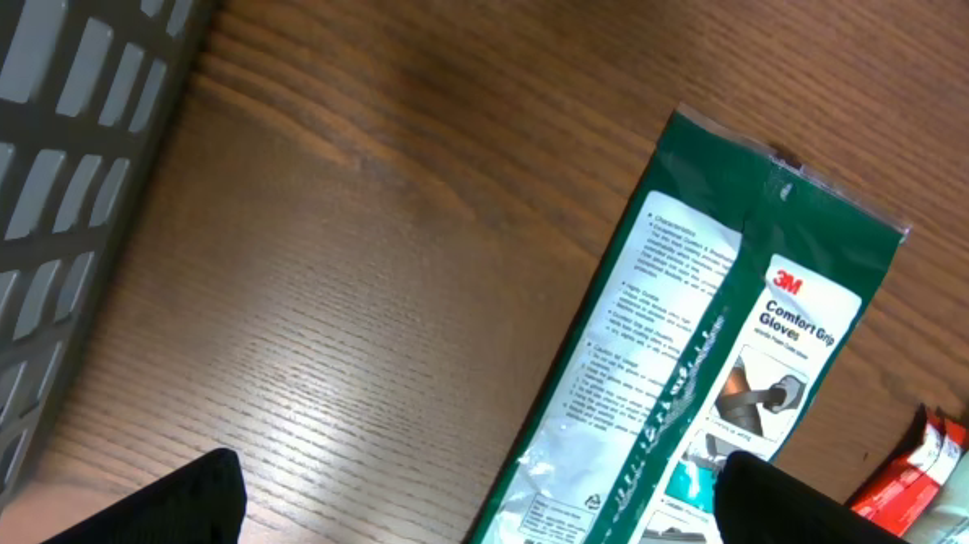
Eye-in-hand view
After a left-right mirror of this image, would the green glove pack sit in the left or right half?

left

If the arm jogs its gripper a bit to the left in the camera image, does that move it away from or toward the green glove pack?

away from

